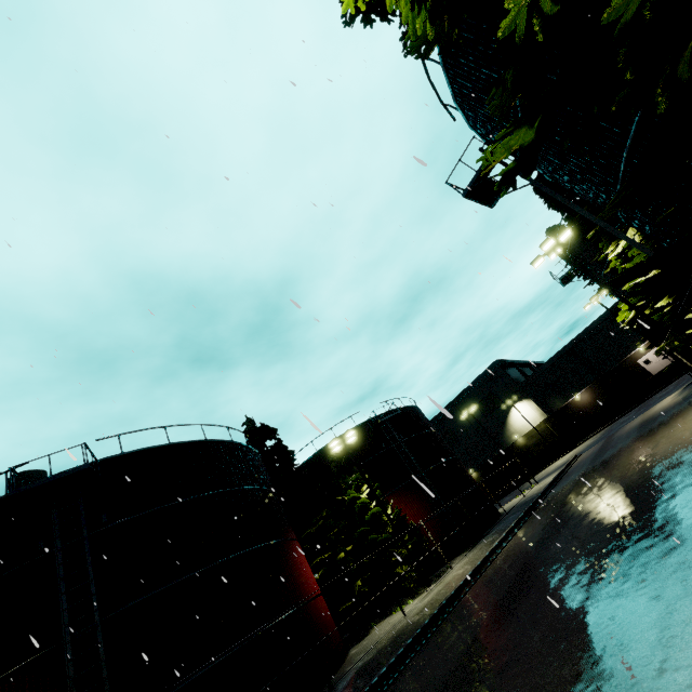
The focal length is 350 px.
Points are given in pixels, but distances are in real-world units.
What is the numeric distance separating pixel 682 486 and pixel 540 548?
5.48 meters

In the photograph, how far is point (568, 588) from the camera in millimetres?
7934

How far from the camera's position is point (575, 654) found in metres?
5.49

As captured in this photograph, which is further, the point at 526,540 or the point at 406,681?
the point at 526,540

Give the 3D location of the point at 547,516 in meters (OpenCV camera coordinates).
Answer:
(10.12, 8.54, 17.36)

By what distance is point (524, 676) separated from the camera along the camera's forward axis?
587 cm

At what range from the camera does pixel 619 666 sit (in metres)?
4.63

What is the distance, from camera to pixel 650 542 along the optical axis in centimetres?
736

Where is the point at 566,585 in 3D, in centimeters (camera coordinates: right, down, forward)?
(520, 566, 818)

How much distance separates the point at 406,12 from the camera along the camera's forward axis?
168 inches

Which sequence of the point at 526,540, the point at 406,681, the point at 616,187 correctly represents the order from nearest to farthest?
1. the point at 616,187
2. the point at 406,681
3. the point at 526,540

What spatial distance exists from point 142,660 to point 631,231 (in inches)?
1023

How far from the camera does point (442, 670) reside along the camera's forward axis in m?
8.34

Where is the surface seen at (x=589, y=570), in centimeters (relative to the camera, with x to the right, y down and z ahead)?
(569, 524, 808)

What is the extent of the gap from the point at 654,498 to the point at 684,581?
5368 millimetres

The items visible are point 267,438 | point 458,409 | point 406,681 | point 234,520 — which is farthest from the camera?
point 458,409

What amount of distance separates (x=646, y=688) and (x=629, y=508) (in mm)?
7916

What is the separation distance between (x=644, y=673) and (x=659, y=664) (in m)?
0.20

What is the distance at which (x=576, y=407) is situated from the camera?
51.4 metres

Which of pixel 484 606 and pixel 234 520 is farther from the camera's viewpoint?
pixel 234 520

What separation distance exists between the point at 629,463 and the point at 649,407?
28.4 metres

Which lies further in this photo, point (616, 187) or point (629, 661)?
point (616, 187)

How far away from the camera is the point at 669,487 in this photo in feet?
31.7
